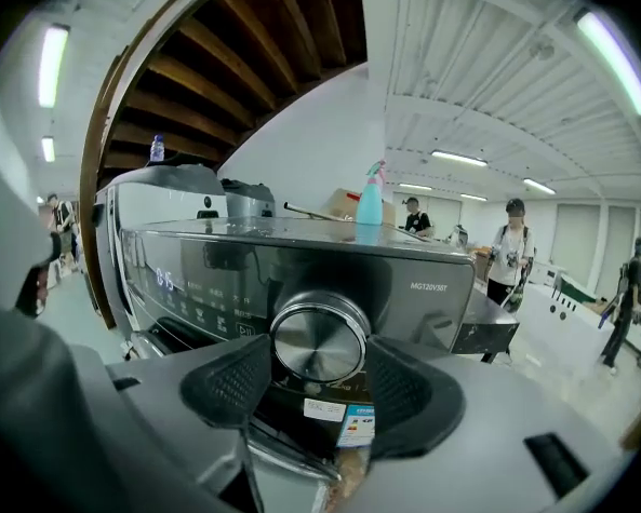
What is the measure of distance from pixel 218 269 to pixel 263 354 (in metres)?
0.07

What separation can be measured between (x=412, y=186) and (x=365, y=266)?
6.31 meters

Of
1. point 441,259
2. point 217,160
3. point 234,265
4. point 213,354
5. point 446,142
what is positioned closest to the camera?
point 213,354

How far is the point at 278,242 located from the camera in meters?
0.11

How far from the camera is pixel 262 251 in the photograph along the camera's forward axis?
0.362ft

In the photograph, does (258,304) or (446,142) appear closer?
(258,304)

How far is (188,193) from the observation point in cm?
51.6

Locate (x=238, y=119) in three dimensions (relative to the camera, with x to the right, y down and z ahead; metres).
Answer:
(-0.764, -1.286, 1.175)

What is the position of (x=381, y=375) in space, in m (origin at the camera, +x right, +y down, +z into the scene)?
(0.031, 0.061, 0.070)

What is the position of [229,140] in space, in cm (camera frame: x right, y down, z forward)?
(-93.3, -119.6, 136.2)

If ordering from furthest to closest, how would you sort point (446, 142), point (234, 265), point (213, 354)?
point (446, 142), point (234, 265), point (213, 354)

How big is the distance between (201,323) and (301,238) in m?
0.13

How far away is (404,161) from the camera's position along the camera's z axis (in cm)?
367.4

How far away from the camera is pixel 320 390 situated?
117 mm

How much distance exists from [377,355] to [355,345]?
0.02 meters

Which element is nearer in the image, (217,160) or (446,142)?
(217,160)

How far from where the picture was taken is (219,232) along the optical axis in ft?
0.39

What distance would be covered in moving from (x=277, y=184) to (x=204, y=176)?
103.6 cm

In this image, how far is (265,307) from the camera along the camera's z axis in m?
0.11

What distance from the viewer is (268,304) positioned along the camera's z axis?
0.11 metres

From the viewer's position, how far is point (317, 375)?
91 millimetres

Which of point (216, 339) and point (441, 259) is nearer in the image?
point (441, 259)
